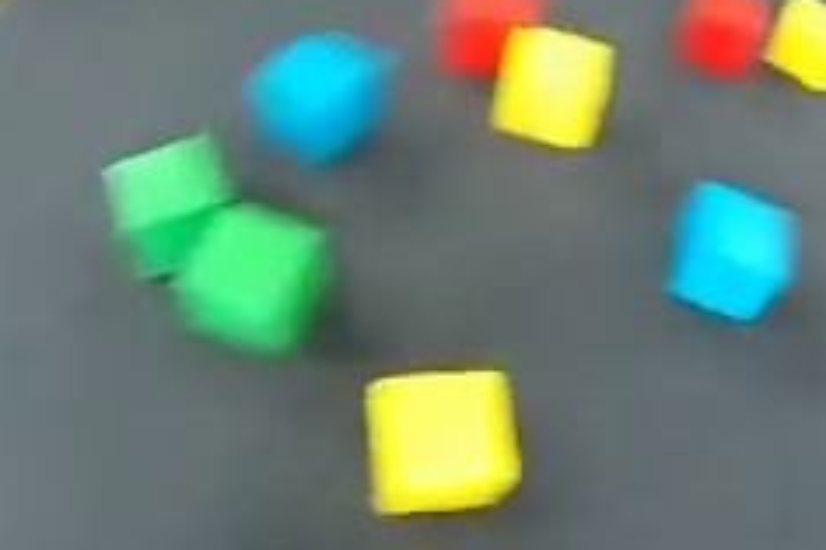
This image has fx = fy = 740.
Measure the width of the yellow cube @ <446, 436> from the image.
about 3.7cm
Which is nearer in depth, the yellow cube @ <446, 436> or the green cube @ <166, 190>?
the yellow cube
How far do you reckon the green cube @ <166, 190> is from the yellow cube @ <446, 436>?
about 11.5cm
